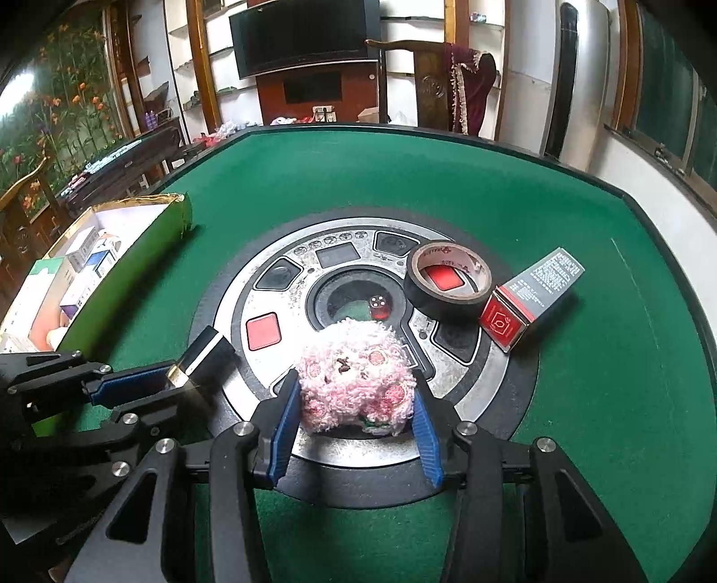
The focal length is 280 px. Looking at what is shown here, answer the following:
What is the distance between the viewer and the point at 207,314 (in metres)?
0.176

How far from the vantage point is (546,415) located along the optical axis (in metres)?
0.116

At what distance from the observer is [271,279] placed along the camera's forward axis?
19.3cm

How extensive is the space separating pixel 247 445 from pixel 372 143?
442mm

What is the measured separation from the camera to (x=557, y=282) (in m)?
0.138

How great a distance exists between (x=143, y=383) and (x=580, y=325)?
0.281m

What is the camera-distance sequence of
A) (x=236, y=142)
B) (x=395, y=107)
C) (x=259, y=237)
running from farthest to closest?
(x=395, y=107), (x=236, y=142), (x=259, y=237)

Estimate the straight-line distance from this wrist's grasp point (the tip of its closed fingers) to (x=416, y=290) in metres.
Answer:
0.063

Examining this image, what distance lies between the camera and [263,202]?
27.5 cm

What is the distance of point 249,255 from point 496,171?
1.110 ft

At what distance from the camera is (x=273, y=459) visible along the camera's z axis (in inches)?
2.76

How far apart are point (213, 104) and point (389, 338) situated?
3.040 meters

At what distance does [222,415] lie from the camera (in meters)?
0.129

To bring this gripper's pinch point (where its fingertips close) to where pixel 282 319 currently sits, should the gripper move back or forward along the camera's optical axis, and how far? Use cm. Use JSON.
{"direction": "forward", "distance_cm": 3.9}

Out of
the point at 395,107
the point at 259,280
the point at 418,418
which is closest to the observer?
the point at 418,418

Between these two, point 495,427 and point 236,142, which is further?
point 236,142

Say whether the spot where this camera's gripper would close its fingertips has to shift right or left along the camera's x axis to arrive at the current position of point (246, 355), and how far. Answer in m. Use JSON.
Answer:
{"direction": "left", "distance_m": 0.065}

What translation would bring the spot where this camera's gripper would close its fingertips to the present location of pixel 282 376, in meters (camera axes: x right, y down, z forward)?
(-0.040, 0.002, 0.014)

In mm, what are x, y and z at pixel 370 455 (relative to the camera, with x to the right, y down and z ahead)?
(7, 70, 114)

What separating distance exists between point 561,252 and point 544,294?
0.057m

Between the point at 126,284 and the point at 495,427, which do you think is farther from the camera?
the point at 126,284

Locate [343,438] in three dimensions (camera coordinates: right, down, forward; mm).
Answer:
(-5, 63, 120)

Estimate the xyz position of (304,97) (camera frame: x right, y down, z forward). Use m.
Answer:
(-0.416, -1.718, 1.794)

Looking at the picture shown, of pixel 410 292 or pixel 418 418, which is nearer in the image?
pixel 418 418

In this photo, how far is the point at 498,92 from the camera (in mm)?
1245

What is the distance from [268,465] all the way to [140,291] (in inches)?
8.79

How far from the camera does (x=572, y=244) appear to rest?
0.211 meters
